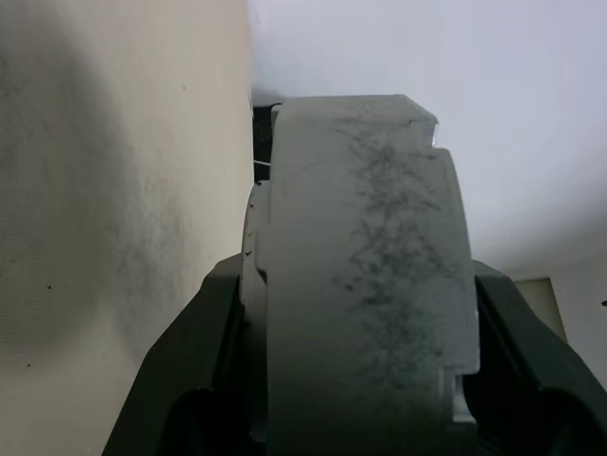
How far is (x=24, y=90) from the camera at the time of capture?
110 mm

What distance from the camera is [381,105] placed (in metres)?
0.08

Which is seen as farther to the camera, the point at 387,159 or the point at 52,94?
the point at 52,94

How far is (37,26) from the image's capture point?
0.12 meters

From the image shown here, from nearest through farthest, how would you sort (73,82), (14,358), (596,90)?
(14,358) < (73,82) < (596,90)

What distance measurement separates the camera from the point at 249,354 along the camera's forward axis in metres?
0.07

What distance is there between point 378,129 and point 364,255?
0.95 inches

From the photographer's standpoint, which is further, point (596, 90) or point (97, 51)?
point (596, 90)

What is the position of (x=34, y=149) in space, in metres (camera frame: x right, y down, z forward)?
(-0.074, -0.022, 0.113)

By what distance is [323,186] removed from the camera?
65 mm

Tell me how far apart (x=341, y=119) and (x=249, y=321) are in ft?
0.12

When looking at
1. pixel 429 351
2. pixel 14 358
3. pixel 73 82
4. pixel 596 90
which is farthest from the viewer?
pixel 596 90

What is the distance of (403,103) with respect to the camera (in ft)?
0.26

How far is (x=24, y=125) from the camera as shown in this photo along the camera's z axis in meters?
0.11

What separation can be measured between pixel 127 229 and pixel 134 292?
2.6 centimetres

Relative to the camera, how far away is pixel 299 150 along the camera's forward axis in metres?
0.07

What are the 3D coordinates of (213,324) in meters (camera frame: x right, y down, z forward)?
(-0.014, 0.015, 0.066)

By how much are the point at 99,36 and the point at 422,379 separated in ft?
0.55

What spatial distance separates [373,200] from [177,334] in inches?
1.47

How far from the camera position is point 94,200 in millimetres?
145

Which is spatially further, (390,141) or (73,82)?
(73,82)

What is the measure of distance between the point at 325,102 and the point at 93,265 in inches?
4.06

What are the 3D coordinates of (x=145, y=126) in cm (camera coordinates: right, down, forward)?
(-7.7, -5.0, 20.1)
